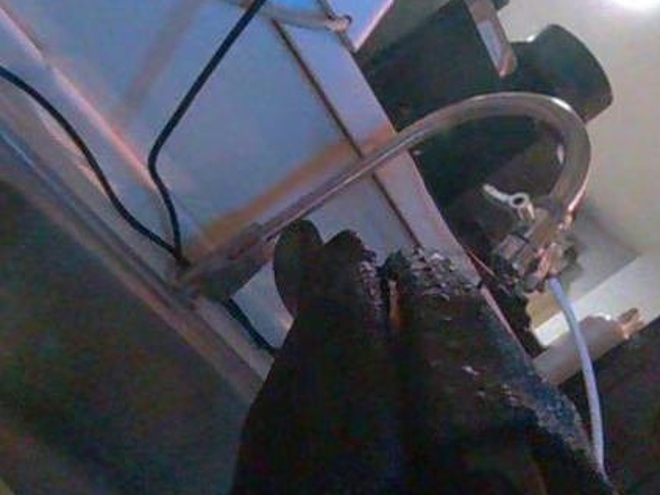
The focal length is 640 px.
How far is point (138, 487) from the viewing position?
21.07 inches

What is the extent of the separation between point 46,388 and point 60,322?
58 millimetres

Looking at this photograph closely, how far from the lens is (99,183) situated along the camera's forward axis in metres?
0.493

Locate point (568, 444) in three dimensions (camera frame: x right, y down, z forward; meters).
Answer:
(0.023, 0.019, 0.061)

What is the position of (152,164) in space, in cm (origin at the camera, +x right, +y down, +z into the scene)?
(-12.8, -5.9, 44.6)

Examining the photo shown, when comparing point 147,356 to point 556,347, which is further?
point 556,347

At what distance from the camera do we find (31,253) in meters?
0.413

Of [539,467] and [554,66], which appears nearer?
[539,467]

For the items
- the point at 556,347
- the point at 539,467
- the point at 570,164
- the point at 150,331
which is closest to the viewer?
the point at 539,467

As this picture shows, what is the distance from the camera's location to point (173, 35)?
0.458 meters

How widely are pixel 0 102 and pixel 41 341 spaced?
17.1cm

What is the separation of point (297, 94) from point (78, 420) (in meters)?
0.312

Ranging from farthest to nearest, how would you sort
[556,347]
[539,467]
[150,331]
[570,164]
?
[556,347] > [150,331] > [570,164] > [539,467]

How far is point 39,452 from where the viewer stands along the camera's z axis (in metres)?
0.485

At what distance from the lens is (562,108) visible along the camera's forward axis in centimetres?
43.6

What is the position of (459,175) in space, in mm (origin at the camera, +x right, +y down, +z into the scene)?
(135, -75, 653)

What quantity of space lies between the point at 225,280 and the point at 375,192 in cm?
17.0

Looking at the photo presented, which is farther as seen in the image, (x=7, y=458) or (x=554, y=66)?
(x=554, y=66)

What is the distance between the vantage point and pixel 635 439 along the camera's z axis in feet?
1.830

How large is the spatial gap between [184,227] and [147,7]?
18.6 cm

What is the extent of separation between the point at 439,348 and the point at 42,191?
40.2cm

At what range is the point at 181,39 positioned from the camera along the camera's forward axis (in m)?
0.461

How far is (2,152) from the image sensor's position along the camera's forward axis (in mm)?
387
